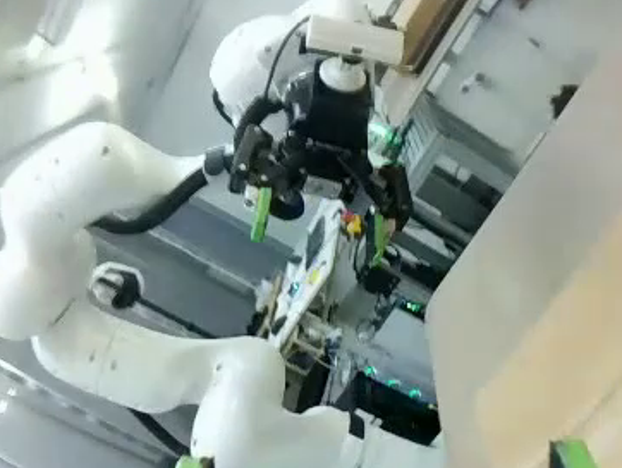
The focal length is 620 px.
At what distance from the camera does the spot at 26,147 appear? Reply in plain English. From the lens, the spot at 26,147 is about 3.45m away.
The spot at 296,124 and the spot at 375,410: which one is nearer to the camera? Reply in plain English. The spot at 296,124 and the spot at 375,410 differ in depth, and the closer of them is the spot at 296,124.
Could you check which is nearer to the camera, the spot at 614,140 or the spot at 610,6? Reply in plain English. Out of the spot at 614,140 and the spot at 610,6, closest to the camera is the spot at 614,140.
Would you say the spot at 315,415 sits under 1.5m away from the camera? yes
